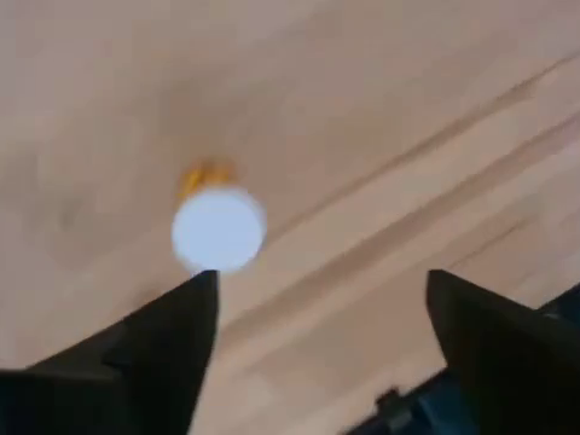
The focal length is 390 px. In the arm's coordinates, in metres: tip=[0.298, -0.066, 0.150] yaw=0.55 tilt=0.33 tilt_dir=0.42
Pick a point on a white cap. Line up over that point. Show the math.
White cap: at (220, 227)
Spot straight below the gripper: (224, 160)
Offset right in the picture ≈ -0.015 m
Offset up in the picture ≈ -0.018 m
Picture right, in the arm's axes = (cos(yaw), sin(yaw)) = (cos(0.55), sin(0.55)) = (0.853, 0.523)
Picture up, in the arm's axes = (-sin(yaw), cos(yaw)) = (-0.523, 0.853)
Move = offset right · picture right + offset up · picture up = -0.015 · (0.853, 0.523) + (-0.018) · (-0.523, 0.853) = (-0.003, -0.023) m
Goal = tip + move = (0.298, -0.066) + (-0.003, -0.023) = (0.295, -0.089) m
Length of the move = √((-0.003)² + (-0.023)²) = 0.023 m
Lined up before moving (within 0.02 m)? 0.023 ≥ 0.02, so no
